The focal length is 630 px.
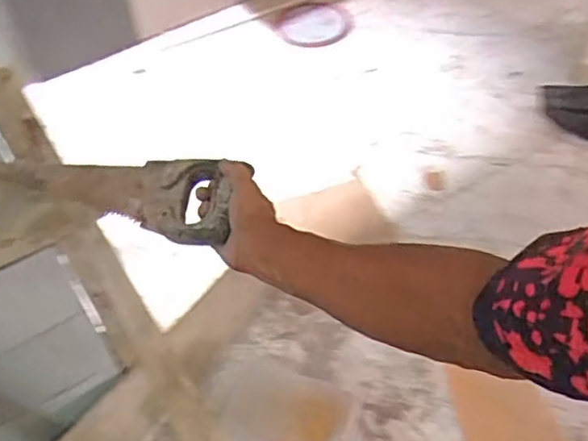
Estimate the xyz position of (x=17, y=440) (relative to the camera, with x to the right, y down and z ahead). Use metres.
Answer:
(-0.581, 0.462, 1.301)

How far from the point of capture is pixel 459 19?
224.9 cm

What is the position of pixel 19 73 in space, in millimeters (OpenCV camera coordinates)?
(-1054, -565, 2384)

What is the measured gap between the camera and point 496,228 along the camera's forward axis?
177.9cm

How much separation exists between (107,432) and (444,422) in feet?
2.437

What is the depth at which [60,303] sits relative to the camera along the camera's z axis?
1.187m

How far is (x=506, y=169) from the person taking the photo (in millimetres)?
1925

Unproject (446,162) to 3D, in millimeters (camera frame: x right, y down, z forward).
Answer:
(456, -174, 1928)

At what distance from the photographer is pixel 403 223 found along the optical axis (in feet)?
5.973

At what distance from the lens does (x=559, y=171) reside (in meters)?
1.917

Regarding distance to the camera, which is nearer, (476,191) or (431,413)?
(431,413)

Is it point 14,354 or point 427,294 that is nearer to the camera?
point 427,294

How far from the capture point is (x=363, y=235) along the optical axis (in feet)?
6.209

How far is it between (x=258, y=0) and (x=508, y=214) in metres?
1.268

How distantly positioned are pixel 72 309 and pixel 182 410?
0.364 meters

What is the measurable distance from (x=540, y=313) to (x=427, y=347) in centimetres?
15.2

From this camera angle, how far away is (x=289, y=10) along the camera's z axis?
7.767 feet

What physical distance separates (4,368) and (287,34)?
4.993 ft

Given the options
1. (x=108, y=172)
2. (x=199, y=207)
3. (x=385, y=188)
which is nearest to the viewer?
(x=199, y=207)

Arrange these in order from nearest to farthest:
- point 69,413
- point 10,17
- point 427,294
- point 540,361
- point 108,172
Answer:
point 540,361, point 427,294, point 108,172, point 69,413, point 10,17

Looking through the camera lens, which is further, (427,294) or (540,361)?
(427,294)

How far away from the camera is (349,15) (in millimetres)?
2361

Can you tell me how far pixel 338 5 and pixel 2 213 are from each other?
176.3 centimetres
